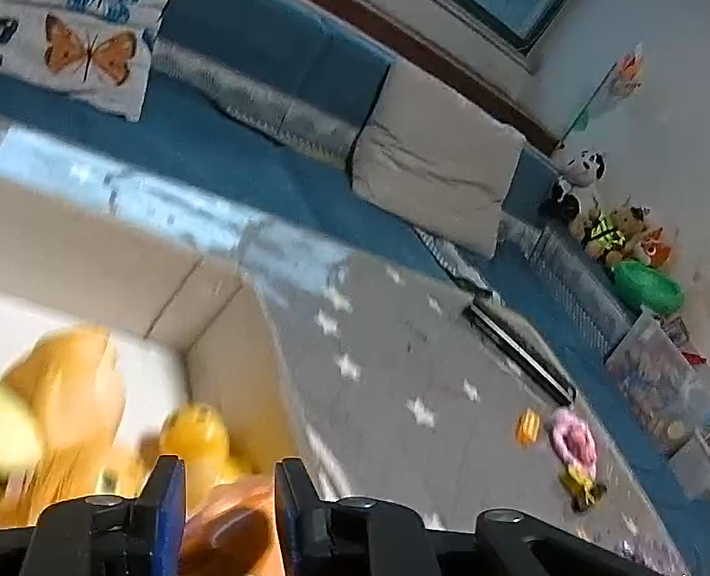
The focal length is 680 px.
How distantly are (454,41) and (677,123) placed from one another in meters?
1.03

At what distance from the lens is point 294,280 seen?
572 mm

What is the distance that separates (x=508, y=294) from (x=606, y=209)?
80.9 cm

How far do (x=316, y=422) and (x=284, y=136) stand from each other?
1692 millimetres

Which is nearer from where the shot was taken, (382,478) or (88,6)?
(382,478)

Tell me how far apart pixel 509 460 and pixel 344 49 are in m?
1.68

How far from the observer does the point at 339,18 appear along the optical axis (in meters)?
2.19

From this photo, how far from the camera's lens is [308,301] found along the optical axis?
56.0cm

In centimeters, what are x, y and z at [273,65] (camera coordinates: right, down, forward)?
(-22.8, -66.7, 192.5)

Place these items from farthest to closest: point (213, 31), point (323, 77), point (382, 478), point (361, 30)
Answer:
point (361, 30), point (323, 77), point (213, 31), point (382, 478)

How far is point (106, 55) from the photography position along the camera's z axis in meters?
1.42

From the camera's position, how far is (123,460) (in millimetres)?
247

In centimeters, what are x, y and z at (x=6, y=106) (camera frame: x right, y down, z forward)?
(-68.5, -37.7, 118.3)

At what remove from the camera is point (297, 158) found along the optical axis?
198.6cm

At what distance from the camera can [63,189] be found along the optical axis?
1.506 ft

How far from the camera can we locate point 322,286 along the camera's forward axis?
0.60 meters

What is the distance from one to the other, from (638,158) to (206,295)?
2559mm

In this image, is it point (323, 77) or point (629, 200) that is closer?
point (323, 77)

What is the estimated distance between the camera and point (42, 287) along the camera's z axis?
0.34m

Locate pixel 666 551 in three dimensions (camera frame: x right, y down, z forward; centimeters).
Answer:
(33.7, 26.5, 61.2)

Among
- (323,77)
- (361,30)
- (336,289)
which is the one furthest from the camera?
(361,30)

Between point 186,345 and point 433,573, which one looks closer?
point 433,573

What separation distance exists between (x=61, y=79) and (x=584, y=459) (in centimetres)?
131.2
